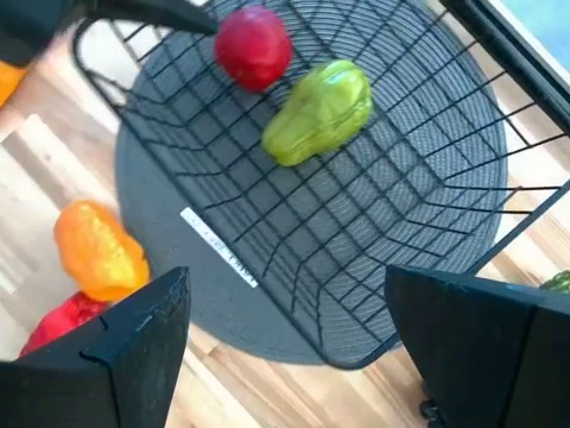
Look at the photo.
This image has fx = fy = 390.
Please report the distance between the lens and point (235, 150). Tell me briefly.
Estimated at 367 millimetres.
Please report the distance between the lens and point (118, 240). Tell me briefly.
Estimated at 310 millimetres.
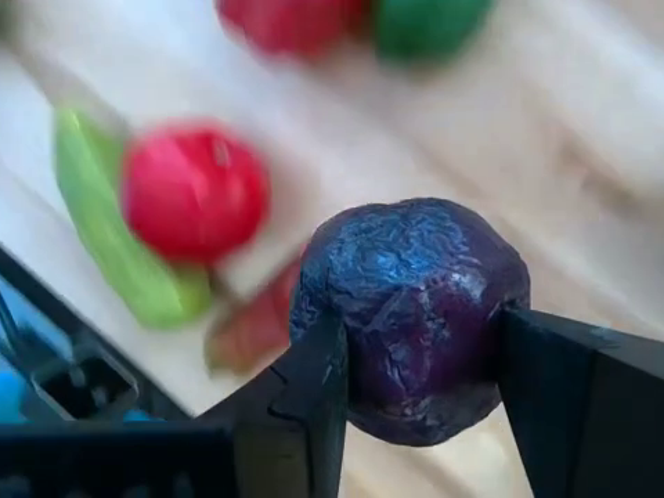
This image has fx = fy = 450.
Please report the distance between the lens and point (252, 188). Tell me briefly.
Estimated at 214 millimetres.
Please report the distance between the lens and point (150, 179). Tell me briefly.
Estimated at 205 millimetres.
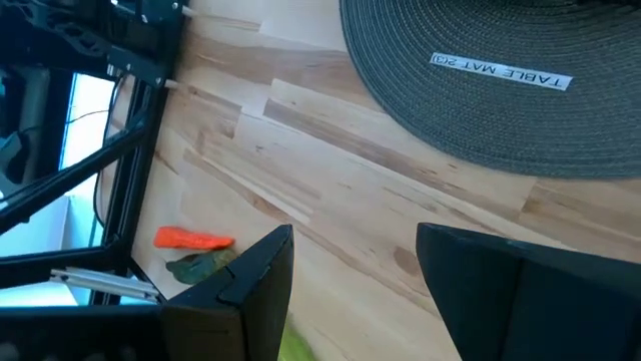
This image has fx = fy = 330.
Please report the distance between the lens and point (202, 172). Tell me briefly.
Estimated at 445 millimetres.
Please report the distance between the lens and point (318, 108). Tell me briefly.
Estimated at 333 millimetres.
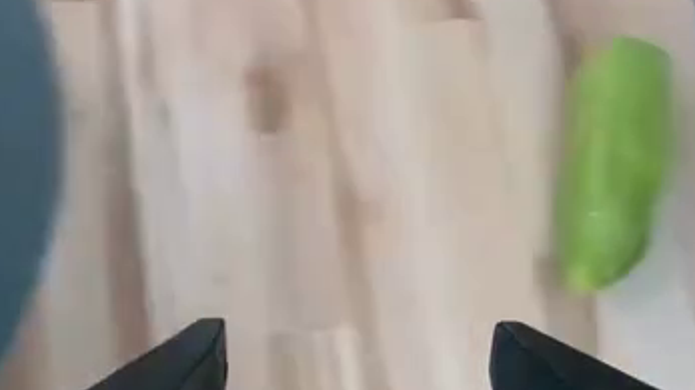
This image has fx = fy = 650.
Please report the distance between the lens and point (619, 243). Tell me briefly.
Estimated at 292 millimetres.
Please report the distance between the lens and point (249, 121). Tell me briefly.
Estimated at 302 millimetres.
